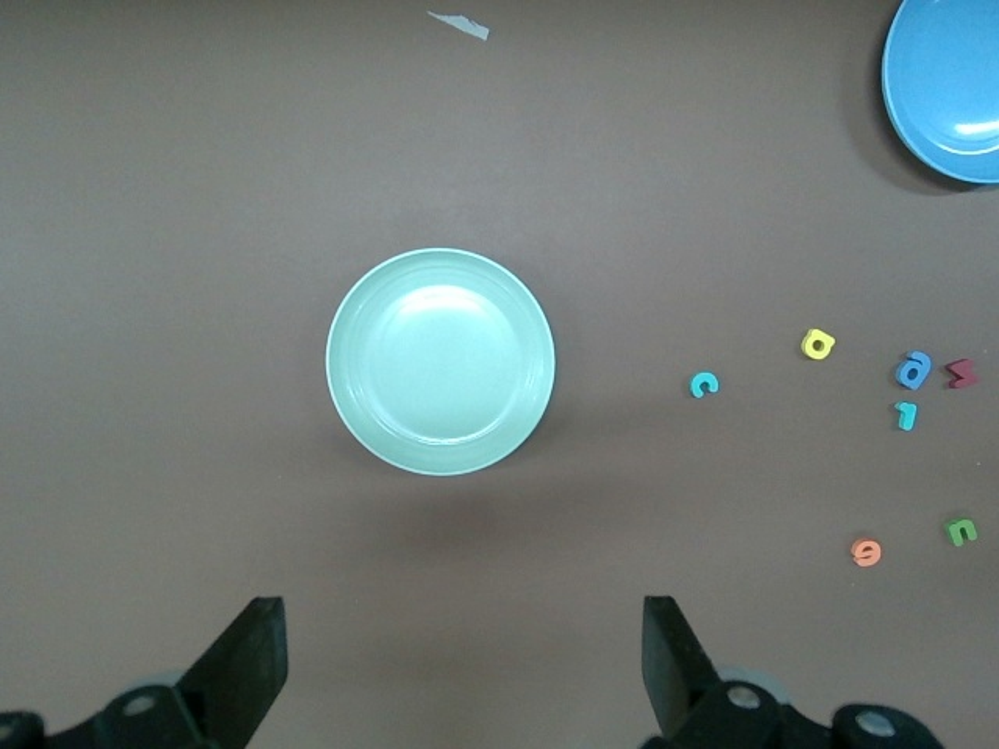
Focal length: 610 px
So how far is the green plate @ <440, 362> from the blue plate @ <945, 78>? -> Somewhere around 509 mm.
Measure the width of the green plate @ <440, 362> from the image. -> The green plate @ <440, 362>: about 198 mm.
